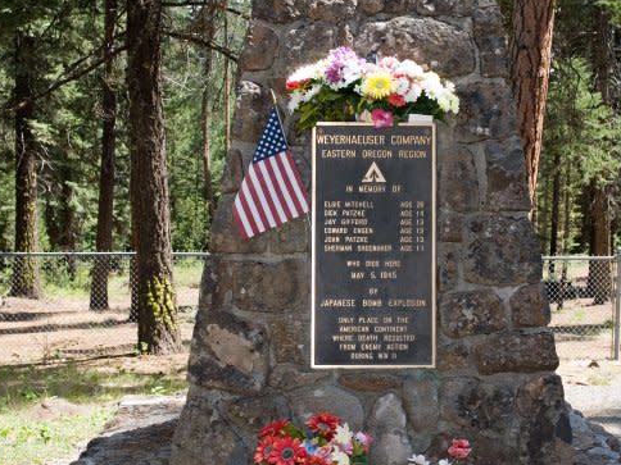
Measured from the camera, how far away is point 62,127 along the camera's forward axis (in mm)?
20445

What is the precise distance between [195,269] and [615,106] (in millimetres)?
15026

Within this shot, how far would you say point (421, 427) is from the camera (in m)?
4.51

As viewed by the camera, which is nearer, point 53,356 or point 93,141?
point 53,356

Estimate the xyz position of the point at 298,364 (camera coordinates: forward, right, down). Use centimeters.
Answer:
(453, -7, 73)

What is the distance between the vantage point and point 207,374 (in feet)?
14.8

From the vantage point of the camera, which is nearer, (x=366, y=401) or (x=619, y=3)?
(x=366, y=401)

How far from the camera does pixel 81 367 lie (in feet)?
34.5

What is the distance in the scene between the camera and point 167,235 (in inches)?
408

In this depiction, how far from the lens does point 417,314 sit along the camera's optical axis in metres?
4.49

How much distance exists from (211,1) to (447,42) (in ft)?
19.5

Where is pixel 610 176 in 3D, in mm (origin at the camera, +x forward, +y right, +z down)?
(17406, 6387, -1203)

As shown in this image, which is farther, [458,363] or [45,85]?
[45,85]

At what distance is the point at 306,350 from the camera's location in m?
4.52

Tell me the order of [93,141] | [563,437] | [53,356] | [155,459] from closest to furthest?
1. [563,437]
2. [155,459]
3. [53,356]
4. [93,141]

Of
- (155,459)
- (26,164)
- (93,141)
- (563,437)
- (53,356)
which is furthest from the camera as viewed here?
(93,141)

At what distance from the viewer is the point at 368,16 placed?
4.68m

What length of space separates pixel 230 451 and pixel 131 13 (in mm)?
7120

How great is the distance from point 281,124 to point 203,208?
34565mm

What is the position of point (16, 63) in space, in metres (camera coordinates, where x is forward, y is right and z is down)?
(15.43, -5.44, -3.13)

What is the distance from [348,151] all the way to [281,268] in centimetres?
74

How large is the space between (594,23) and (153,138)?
1041 cm

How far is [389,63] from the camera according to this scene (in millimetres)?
4442
